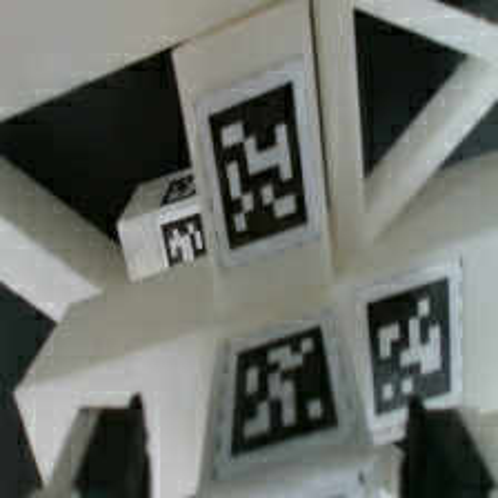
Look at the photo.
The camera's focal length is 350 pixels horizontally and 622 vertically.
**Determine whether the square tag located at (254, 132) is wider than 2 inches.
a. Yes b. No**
b. No

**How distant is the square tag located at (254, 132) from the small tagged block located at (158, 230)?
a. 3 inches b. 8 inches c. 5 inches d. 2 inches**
a. 3 inches

